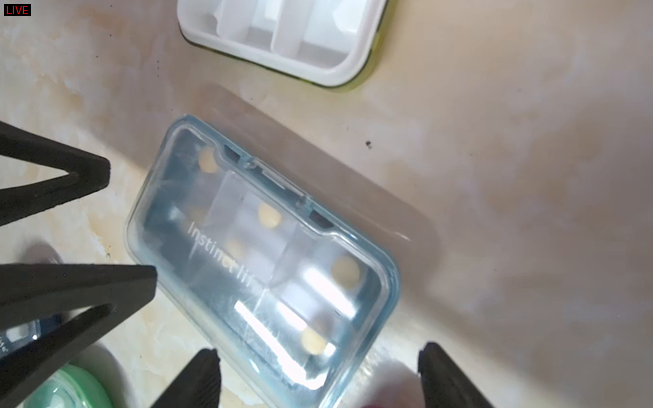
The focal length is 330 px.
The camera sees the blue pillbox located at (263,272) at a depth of 14.9 centimeters.
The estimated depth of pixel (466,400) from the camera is 7.5 centimeters.
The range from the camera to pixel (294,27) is 12.4 centimeters.
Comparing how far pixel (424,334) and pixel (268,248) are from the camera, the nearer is pixel (424,334).
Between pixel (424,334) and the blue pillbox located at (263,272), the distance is 7.2 centimeters.
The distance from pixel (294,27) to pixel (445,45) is 5.7 centimeters.
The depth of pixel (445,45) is 11.6 centimeters.
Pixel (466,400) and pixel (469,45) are 10.1 centimeters apart.
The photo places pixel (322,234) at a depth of 13.6 centimeters.
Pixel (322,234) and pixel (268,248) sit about 2.9 centimeters from each other.
